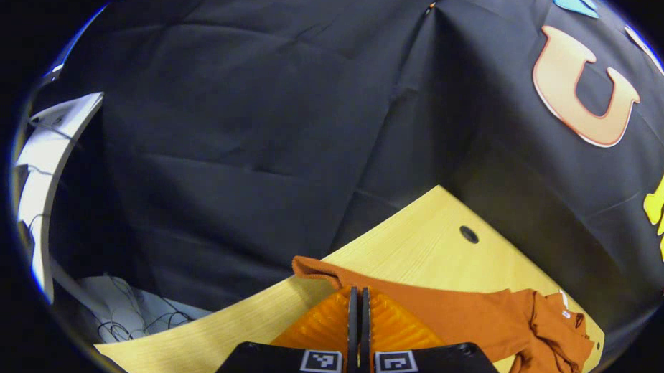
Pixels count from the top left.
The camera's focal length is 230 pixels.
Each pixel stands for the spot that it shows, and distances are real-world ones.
Question: Tell me the distance between the spot at pixel (216, 219) and the spot at pixel (366, 48). Reply in plain English.
Answer: Close to 61 centimetres.

Question: What depth would a depth sensor at the camera report for the spot at pixel (285, 189)? Reply in plain English.
Answer: Its depth is about 57 centimetres.

Question: What is the depth value of the spot at pixel (530, 301)? Reply in plain English.
Answer: Around 22 centimetres.

Question: Which object lies further away from the lens, the spot at pixel (366, 48) or the spot at pixel (216, 219)? Reply in plain English.
Answer: The more distant is the spot at pixel (216, 219).

Question: Less than 20 centimetres from the camera: is that where the spot at pixel (491, 123) is? (yes/no)
Answer: No

Question: At what distance from the camera does the spot at pixel (483, 163) appear? Reply in plain English.
Answer: 43 centimetres, roughly.

Question: From where this photo was taken, how far away is the spot at pixel (171, 173)? Reply in plain English.
Answer: Roughly 46 centimetres from the viewpoint.

